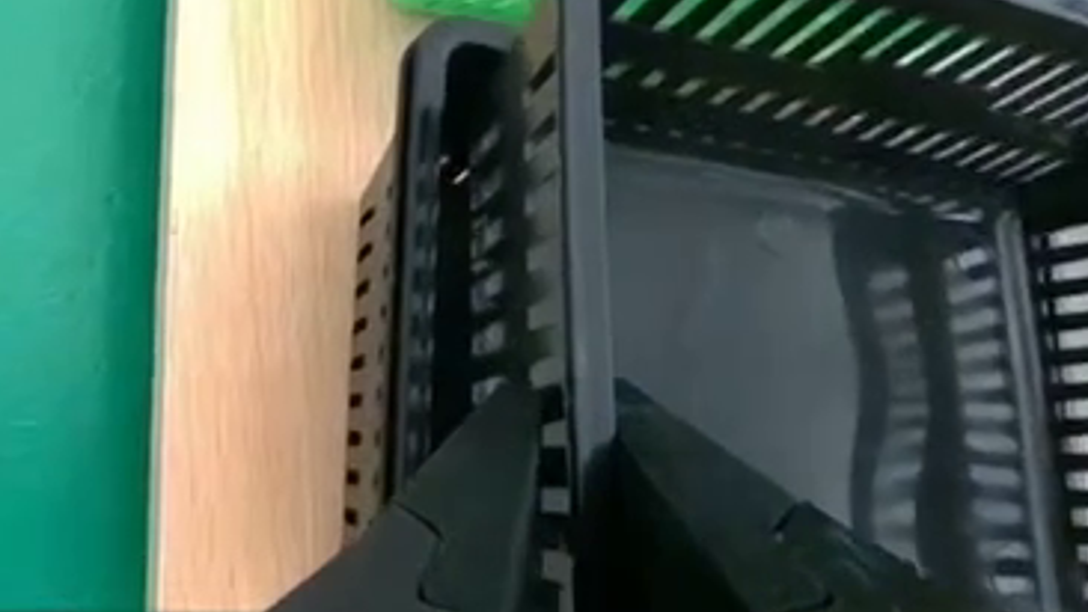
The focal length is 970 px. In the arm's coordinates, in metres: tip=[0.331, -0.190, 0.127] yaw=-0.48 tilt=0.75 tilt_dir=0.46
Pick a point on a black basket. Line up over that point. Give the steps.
Black basket: pixel (420, 378)
Spot straight below the gripper: (351, 436)
Error right in the image ≈ -0.003 m
Error up in the image ≈ 0.006 m
Image right, in the arm's axes = (cos(yaw), sin(yaw)) = (cos(-0.48), sin(-0.48)) = (0.887, -0.462)
Image up, in the arm's axes = (-sin(yaw), cos(yaw)) = (0.462, 0.887)
Move = error right × image right + error up × image up = -0.003 × (0.887, -0.462) + 0.006 × (0.462, 0.887) = (0.000, 0.007) m
Goal = tip + move = (0.331, -0.190) + (0.000, 0.007) = (0.331, -0.183) m
Distance to move = √(0.000² + 0.007²) = 0.007 m
Lined up to begin with (within 0.02 m)? 0.007 < 0.02, so yes
